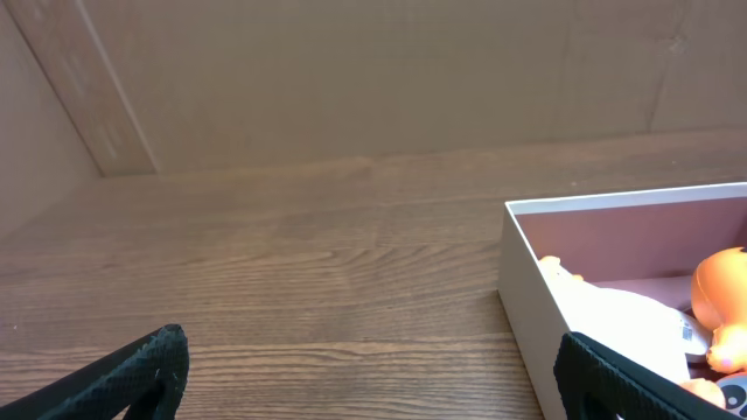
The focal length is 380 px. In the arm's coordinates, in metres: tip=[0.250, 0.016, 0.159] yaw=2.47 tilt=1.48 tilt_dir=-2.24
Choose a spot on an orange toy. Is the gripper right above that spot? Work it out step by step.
Orange toy: at (719, 278)
Spot straight below the gripper: below the picture
Error right in the picture ≈ 0.218 m
Error up in the picture ≈ 0.124 m
Picture right, in the arm's axes = (cos(yaw), sin(yaw)) = (cos(2.47), sin(2.47)) = (-0.783, 0.622)
Picture up, in the arm's axes = (-sin(yaw), cos(yaw)) = (-0.622, -0.783)
Move = error right × picture right + error up × picture up = 0.218 × (-0.783, 0.622) + 0.124 × (-0.622, -0.783) = (-0.248, 0.039) m
Goal = tip + move = (0.250, 0.016) + (-0.248, 0.039) = (0.002, 0.055) m
Distance to move = √((-0.248)² + 0.039²) = 0.251 m
Lined up (within 0.02 m)? 0.251 ≥ 0.02, so no
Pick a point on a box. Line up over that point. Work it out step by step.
Box: at (632, 239)
Spot straight below the gripper: below the picture
Error right in the picture ≈ 0.198 m
Error up in the picture ≈ 0.183 m
Picture right, in the arm's axes = (cos(yaw), sin(yaw)) = (cos(2.47), sin(2.47)) = (-0.783, 0.622)
Picture up, in the arm's axes = (-sin(yaw), cos(yaw)) = (-0.622, -0.783)
Move = error right × picture right + error up × picture up = 0.198 × (-0.783, 0.622) + 0.183 × (-0.622, -0.783) = (-0.269, -0.020) m
Goal = tip + move = (0.250, 0.016) + (-0.269, -0.020) = (-0.019, -0.004) m
Distance to move = √((-0.269)² + (-0.020)²) = 0.270 m
Already lined up (within 0.02 m)? 0.270 ≥ 0.02, so no
